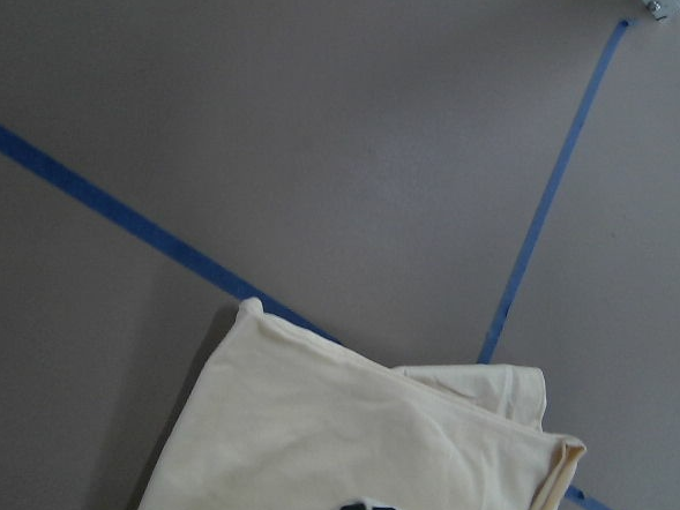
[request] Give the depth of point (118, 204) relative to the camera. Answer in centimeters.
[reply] Somewhere near 25.8 cm.
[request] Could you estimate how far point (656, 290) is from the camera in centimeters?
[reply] Roughly 44.8 cm from the viewpoint.
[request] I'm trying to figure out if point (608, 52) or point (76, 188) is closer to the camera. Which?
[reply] That would be point (76, 188).
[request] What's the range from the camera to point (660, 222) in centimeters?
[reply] 45.5 cm, roughly.
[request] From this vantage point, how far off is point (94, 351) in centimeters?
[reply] Roughly 24.9 cm from the viewpoint.
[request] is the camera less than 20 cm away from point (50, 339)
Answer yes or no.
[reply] No
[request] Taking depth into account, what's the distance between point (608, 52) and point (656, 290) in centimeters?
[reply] It comes to 19.8 cm.
